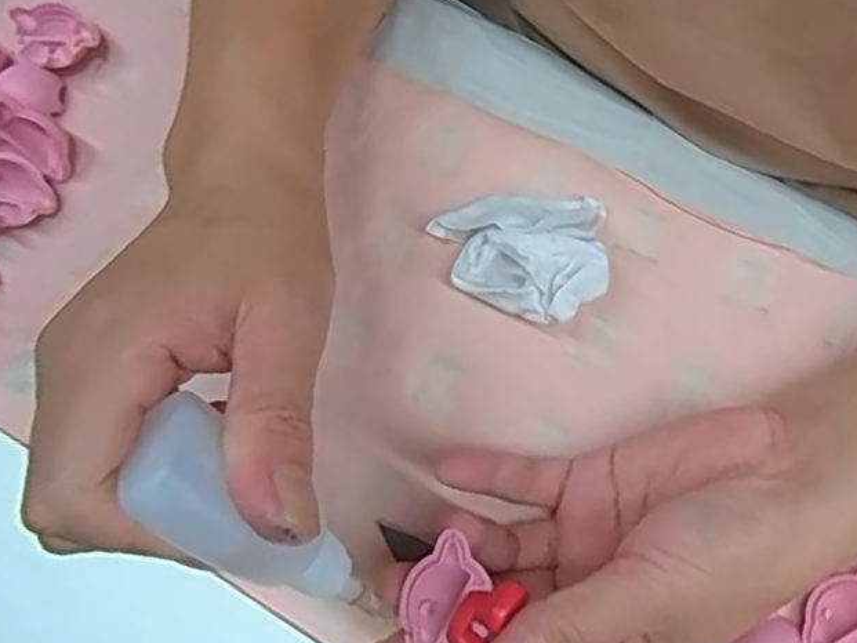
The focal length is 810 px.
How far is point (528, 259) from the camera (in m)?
0.300
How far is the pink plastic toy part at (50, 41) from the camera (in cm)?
34.0
